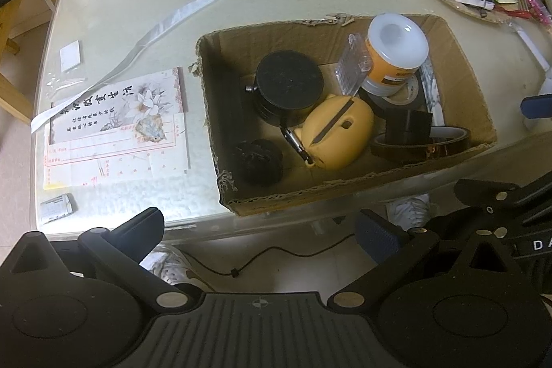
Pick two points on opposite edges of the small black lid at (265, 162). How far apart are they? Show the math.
Physical span ~ 3.6 cm
Edges: (236, 164), (282, 161)
Apparent span = sqrt((282 - 236)**2 + (164 - 161)**2) = 46 px
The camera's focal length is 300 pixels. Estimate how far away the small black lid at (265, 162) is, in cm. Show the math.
Distance = focal length * physical span / apparent span = 300 * 3.6 / 46 = 23.5 cm
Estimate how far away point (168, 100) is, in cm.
27.9
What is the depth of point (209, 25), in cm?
30.8
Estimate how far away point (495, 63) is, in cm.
31.3
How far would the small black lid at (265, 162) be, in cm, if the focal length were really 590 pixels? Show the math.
Distance = focal length * physical span / apparent span = 590 * 3.6 / 46 = 46.2 cm
